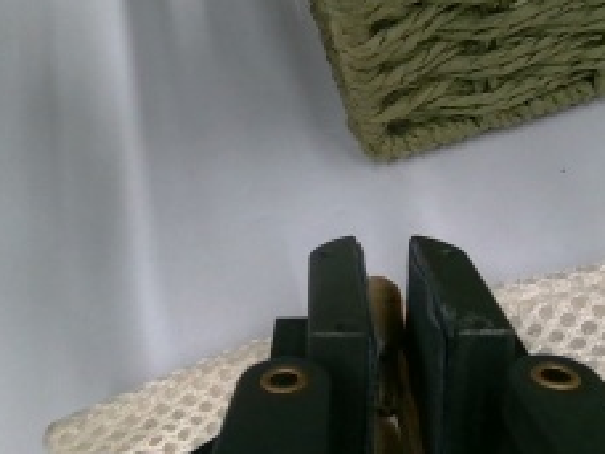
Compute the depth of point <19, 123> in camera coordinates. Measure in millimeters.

About 180 mm.

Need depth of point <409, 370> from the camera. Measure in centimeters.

Point <409, 370> sits about 9.2 cm away.

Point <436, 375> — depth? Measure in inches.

The camera is 3.0 in from point <436, 375>.

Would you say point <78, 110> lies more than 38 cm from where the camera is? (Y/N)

N

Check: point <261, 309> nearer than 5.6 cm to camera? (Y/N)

N

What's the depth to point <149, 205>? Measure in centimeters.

Estimated at 15.7 cm.

